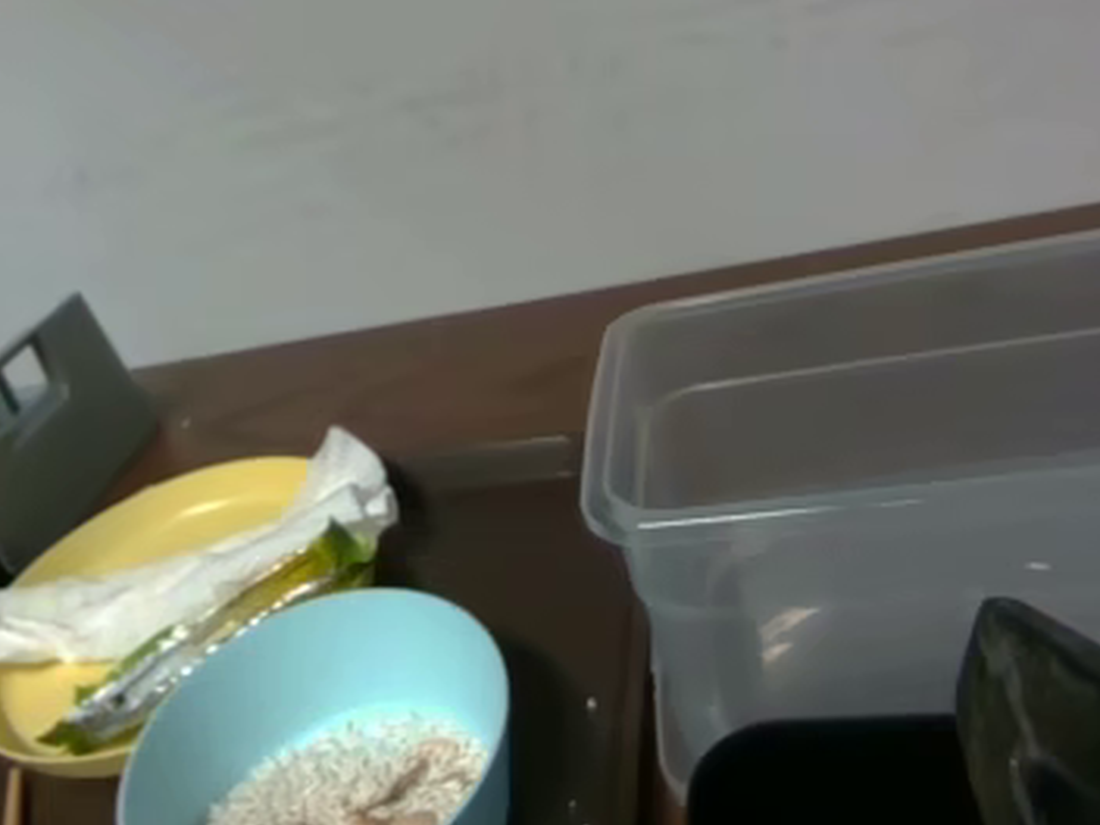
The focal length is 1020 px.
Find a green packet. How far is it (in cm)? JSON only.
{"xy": [326, 567], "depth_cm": 39.0}
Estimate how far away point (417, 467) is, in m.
0.502
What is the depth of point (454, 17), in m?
0.585
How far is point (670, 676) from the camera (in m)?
0.291
